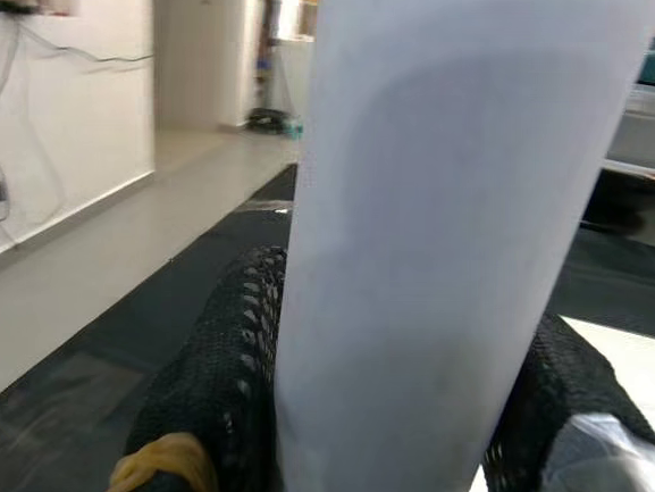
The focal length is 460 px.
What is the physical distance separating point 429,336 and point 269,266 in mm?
34

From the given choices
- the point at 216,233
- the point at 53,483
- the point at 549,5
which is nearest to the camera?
the point at 549,5

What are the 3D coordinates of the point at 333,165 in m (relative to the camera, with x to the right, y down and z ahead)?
(0.001, -0.010, 0.054)

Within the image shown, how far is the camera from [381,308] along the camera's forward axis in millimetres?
54

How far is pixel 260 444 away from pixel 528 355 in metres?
0.039

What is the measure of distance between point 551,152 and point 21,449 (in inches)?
11.70

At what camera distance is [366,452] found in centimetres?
5.9

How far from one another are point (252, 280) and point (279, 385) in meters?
0.019

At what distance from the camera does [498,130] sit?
53 mm

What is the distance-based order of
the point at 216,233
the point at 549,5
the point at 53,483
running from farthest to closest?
the point at 216,233, the point at 53,483, the point at 549,5

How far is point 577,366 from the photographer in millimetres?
63

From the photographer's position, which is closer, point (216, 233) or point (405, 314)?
point (405, 314)

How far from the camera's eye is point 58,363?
304 mm

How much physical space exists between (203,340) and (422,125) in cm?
4.1

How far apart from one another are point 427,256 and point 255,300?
0.030m

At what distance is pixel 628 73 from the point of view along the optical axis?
0.185 feet

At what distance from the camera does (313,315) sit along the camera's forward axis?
0.187ft

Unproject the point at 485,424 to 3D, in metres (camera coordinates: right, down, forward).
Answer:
(0.021, 0.024, 0.062)

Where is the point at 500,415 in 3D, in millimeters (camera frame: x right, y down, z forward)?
(24, 23, 64)

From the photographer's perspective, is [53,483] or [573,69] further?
[53,483]

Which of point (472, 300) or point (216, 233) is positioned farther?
point (216, 233)

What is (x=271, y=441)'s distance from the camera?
0.213 ft

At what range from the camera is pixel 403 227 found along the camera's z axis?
0.171 feet
